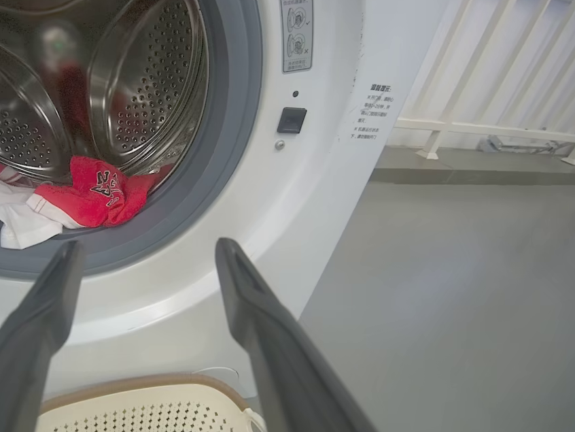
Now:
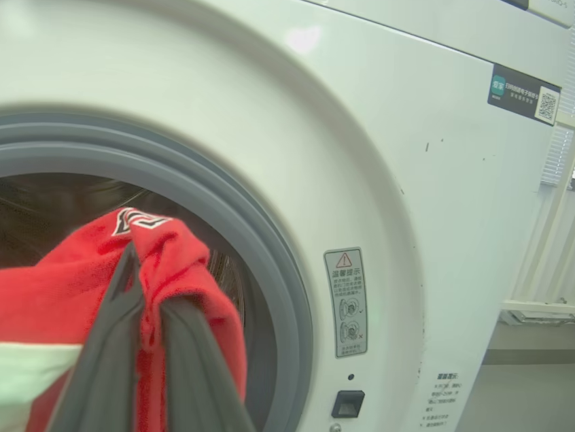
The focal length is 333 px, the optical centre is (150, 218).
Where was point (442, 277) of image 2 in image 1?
out of view
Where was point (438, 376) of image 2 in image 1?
[372, 87]
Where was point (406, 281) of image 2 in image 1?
out of view
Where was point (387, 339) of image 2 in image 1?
[329, 52]
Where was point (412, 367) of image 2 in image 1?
[348, 77]
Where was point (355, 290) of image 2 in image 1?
out of view
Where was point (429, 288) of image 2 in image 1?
out of view
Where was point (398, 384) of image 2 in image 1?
[336, 96]
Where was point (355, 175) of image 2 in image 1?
out of view
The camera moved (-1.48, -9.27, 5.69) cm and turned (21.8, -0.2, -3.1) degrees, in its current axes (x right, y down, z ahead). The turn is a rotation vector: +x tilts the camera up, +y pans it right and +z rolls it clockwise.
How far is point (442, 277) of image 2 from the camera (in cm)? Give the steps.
In image 1: out of view, so can't triangulate
Depth by eye ≈ 18.7 cm
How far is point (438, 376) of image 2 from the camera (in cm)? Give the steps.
In image 1: (372, 87)
Lens distortion: too large to triangulate
Depth by eye ≈ 20.2 cm
